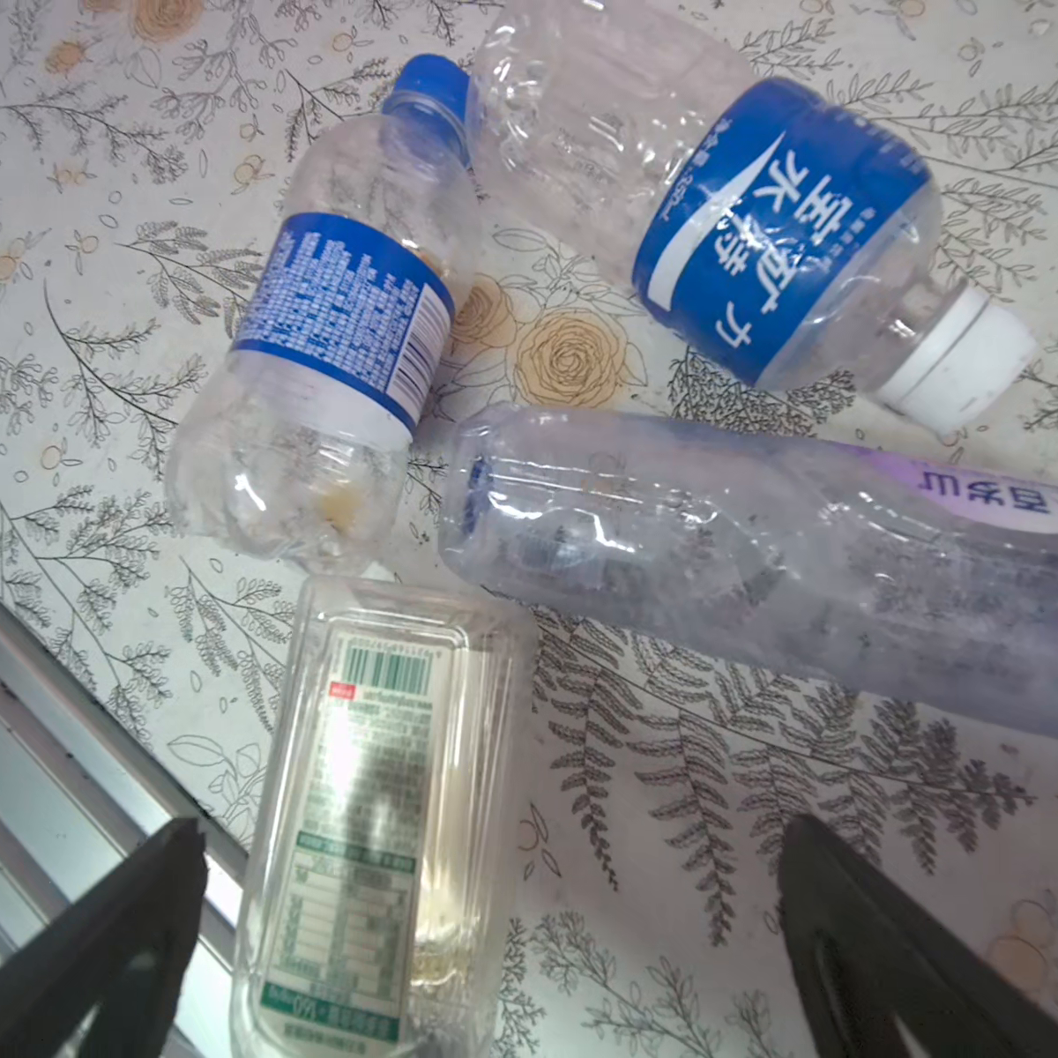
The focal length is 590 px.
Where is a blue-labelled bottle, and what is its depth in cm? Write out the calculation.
Location: (729, 192)
Endpoints: (473, 65), (1020, 370)
Apparent span = √((1020 − 473)² + (370 − 65)²) = 626 px
Physical span ≈ 16.5 cm
Distance = focal length × physical span / apparent span = 590 × 16.5 / 626 = 15.6 cm
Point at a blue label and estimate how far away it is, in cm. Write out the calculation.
Location: (794, 182)
Endpoints: (693, 155), (835, 277)
Apparent span = √((835 − 693)² + (277 − 155)²) = 187 px
Physical span ≈ 4.5 cm
Distance = focal length × physical span / apparent span = 590 × 4.5 / 187 = 14.2 cm
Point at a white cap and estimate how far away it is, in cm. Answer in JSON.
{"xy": [964, 361], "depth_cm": 14.1}
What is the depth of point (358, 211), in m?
0.17
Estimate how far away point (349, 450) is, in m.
0.16
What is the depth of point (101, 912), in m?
0.07
